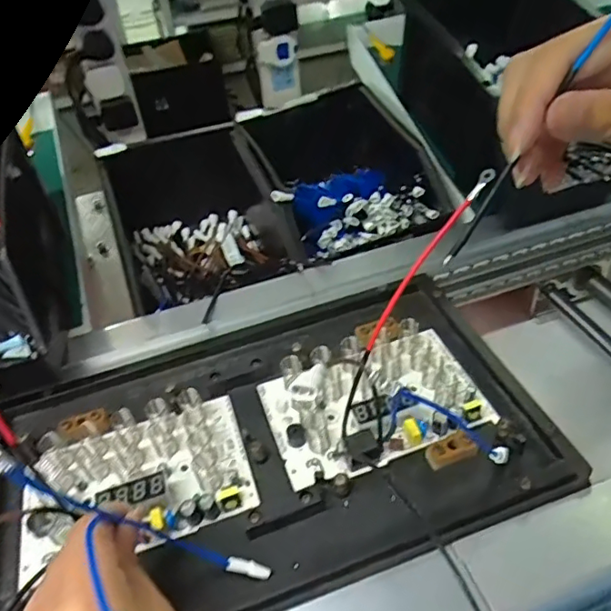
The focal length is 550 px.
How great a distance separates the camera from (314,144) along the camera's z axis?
2.153 ft

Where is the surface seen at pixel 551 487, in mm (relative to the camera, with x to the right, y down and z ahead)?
(136, 101, 306)

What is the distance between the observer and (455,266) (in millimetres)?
471

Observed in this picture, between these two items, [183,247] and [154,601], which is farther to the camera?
[183,247]

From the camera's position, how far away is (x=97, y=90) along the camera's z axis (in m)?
0.71

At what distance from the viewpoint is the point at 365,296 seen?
1.421 feet

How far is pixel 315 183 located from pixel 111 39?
12.05 inches

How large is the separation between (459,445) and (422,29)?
14.87 inches

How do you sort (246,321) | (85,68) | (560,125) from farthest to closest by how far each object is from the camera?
(85,68) > (246,321) > (560,125)

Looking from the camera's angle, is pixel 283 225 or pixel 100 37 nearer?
pixel 283 225

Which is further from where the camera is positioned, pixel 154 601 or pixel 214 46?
pixel 214 46

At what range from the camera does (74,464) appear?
347 millimetres

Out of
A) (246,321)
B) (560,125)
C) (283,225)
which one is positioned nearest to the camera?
(560,125)

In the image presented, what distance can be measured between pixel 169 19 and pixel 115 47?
86.66 inches

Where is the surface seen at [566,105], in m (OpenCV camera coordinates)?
(0.101, -0.077, 0.214)

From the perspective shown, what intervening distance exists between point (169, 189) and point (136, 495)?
0.44 m

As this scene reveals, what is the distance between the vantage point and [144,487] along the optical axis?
12.59 inches

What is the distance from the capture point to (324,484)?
32.2 cm

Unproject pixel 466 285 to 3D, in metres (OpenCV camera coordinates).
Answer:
(0.140, -0.018, 0.480)

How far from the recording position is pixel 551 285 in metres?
0.54

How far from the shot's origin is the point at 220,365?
0.41 m

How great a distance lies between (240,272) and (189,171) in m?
0.17

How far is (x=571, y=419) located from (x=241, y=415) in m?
0.29
